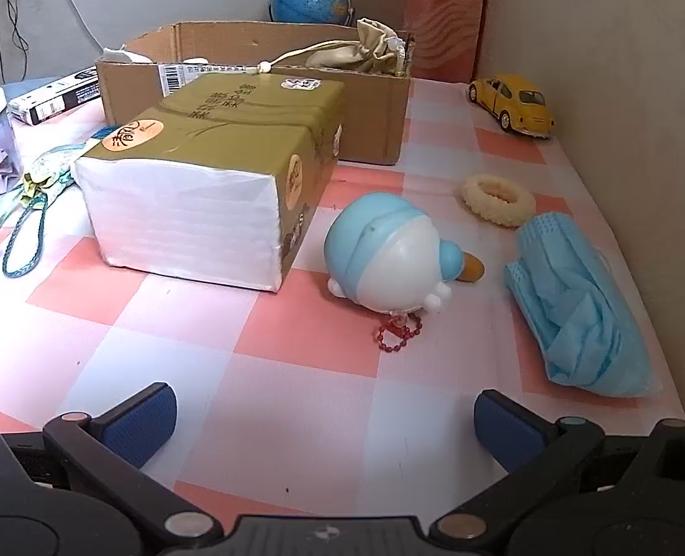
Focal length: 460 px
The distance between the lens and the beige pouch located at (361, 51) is 27.1 cm.
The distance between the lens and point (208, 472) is 13.2 cm.
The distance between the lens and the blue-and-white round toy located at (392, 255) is 16.8 cm.
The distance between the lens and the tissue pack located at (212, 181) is 16.7 cm.
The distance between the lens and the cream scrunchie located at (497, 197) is 26.8 cm.
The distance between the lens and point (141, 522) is 5.5 cm.
